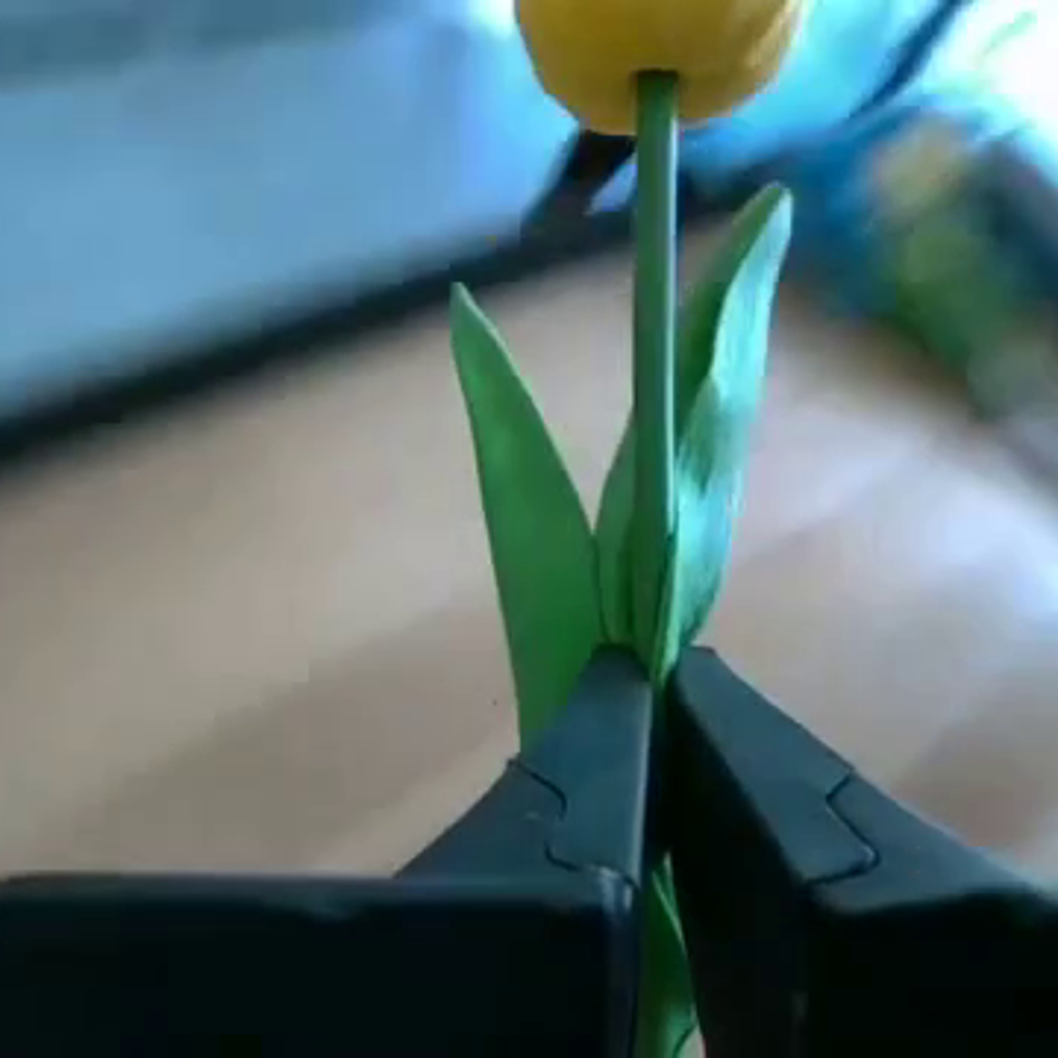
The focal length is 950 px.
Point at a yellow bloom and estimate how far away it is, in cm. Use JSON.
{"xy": [598, 42], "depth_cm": 11.0}
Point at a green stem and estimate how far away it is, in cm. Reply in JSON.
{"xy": [656, 119], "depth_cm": 11.3}
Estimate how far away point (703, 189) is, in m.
0.44
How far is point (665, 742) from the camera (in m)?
0.09
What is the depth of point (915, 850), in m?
0.07
